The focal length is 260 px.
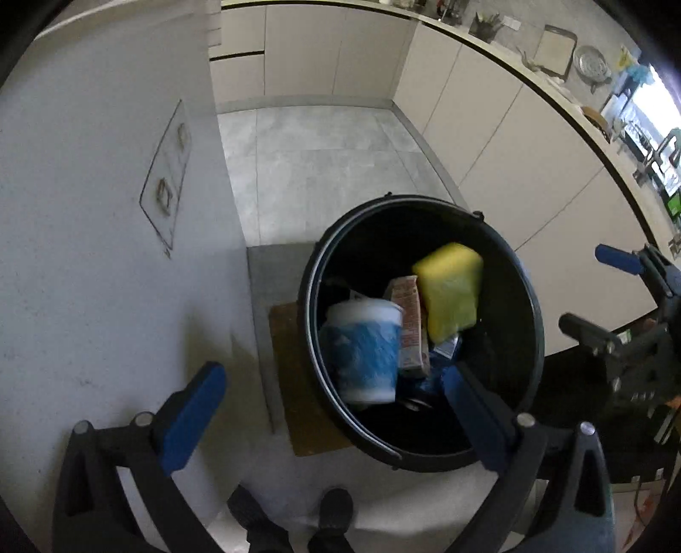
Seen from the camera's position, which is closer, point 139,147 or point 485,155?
point 139,147

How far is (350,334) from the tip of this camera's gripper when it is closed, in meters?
0.091

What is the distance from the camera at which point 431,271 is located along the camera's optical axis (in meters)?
0.256

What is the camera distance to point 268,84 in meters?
1.157

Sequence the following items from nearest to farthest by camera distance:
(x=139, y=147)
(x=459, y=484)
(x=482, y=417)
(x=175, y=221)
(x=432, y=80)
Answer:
(x=482, y=417), (x=139, y=147), (x=175, y=221), (x=459, y=484), (x=432, y=80)

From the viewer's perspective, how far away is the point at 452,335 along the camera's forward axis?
282 mm

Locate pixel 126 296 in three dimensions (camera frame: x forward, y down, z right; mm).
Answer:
(117, 3, -121)

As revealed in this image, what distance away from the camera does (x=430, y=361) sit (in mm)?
268

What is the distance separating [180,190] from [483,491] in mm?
1265

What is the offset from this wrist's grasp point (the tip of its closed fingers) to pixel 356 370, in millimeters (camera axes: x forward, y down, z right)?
(78, 31, 20)

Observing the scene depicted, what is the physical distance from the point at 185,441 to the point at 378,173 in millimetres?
1298

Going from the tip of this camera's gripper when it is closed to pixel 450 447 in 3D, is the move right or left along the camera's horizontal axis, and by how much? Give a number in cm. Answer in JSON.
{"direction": "right", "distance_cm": 8.9}

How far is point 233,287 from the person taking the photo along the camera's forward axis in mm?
546

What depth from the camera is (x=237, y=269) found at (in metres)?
0.622

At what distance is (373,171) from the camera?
117.2 cm

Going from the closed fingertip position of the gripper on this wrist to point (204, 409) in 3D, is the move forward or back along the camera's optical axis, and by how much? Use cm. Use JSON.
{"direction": "back", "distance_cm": 4.6}

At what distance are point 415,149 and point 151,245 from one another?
1.526 metres

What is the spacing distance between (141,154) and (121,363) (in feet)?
0.467

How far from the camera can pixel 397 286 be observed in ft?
0.910

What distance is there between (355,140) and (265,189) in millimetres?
610

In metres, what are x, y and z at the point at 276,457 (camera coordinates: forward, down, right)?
(0.672, 0.512, -0.175)

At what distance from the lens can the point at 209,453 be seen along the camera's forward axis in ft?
0.664

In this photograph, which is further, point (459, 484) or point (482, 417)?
point (459, 484)

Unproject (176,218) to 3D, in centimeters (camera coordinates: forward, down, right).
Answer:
(22.7, -7.5, -16.1)

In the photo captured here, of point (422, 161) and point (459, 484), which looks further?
point (422, 161)

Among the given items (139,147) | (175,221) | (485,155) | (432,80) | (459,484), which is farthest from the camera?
(432,80)

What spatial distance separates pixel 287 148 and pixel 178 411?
1350mm
